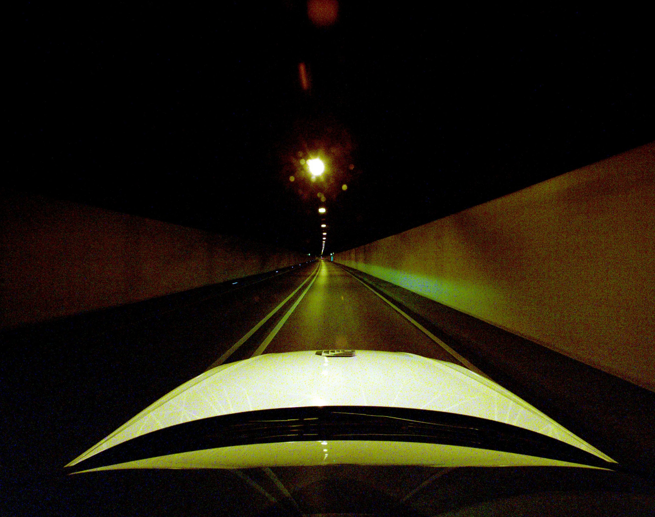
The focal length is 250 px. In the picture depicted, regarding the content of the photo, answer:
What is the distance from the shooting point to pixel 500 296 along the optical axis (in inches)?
191

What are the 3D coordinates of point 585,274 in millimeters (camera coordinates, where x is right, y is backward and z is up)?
(3345, -3237, -232)

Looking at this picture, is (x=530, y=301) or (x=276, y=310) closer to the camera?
(x=530, y=301)

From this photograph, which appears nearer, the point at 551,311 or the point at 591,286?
the point at 591,286

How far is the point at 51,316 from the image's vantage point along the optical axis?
5.41 metres

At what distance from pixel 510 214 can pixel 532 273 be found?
46.9 inches

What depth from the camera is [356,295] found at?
380 inches

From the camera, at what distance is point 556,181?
3.69 meters

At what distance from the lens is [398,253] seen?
12.3m

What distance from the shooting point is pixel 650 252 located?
259cm

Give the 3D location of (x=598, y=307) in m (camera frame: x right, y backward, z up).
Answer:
(3.33, -3.06, -0.63)

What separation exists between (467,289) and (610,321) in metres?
3.12

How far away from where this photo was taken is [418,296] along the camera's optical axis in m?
8.59

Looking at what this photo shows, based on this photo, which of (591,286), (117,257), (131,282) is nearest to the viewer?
(591,286)

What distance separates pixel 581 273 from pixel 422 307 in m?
3.74

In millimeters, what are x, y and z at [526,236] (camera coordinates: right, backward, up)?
(3361, -4235, 355)

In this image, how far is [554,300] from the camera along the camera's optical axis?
12.0 feet

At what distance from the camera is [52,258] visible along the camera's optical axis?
543 centimetres

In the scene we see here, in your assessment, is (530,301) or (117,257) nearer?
(530,301)

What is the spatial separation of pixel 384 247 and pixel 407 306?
8.25 meters

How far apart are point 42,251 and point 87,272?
1.08m

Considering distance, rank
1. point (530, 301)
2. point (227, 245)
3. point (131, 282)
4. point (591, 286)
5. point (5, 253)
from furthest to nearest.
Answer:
point (227, 245)
point (131, 282)
point (5, 253)
point (530, 301)
point (591, 286)

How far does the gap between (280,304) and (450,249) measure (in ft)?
17.8
